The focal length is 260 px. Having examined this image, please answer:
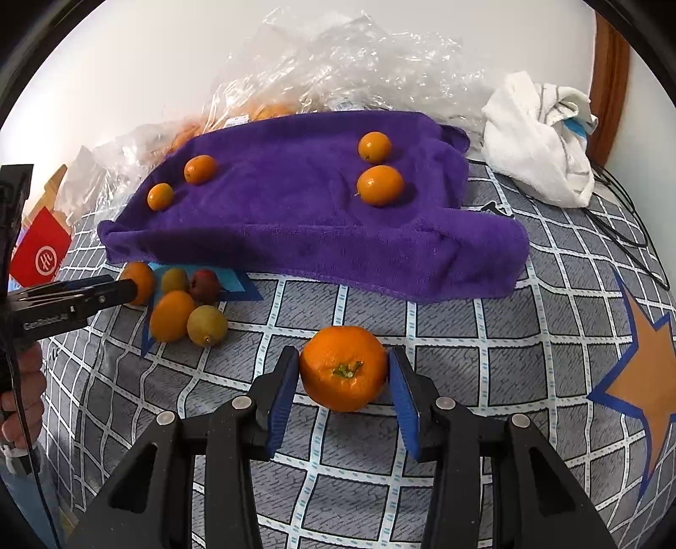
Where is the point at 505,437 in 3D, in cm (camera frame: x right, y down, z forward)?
(5.1, 4.7, 6.0)

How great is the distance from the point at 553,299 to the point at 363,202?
161 mm

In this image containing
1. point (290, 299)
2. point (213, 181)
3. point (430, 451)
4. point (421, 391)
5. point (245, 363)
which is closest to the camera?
point (430, 451)

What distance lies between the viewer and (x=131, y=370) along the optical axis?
0.14 meters

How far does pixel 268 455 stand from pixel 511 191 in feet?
0.87

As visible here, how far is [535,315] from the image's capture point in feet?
0.42

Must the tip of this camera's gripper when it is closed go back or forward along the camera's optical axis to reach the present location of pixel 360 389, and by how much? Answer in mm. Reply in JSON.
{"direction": "back", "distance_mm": 29}

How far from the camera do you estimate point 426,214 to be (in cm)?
13.8

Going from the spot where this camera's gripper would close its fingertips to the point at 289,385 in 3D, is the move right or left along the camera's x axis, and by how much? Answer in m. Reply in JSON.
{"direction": "left", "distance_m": 0.022}

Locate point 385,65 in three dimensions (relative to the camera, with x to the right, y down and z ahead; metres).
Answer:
(0.058, -0.306, 0.258)

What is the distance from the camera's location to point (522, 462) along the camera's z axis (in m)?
0.04

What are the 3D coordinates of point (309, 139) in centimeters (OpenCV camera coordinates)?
(-4.0, -17.7, 27.3)

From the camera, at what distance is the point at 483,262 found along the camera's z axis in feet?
0.42

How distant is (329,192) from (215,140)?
0.22 metres

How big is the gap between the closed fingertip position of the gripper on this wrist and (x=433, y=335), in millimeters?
51

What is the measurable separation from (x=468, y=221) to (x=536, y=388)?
0.334 feet

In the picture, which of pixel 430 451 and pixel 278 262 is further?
pixel 278 262

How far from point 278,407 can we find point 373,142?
0.745ft

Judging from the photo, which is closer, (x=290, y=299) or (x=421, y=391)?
(x=421, y=391)

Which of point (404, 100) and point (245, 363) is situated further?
point (404, 100)

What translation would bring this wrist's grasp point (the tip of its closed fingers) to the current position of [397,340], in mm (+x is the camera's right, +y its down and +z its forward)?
(29, -7, 11)

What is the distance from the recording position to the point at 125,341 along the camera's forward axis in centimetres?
16.0

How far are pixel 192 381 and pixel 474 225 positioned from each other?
0.19 metres

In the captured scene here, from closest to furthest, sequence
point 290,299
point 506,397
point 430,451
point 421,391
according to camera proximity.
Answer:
point 430,451 → point 421,391 → point 506,397 → point 290,299

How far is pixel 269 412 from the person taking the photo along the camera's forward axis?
0.07 metres

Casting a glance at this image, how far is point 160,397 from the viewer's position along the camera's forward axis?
13.0 centimetres

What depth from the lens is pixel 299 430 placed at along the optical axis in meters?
0.12
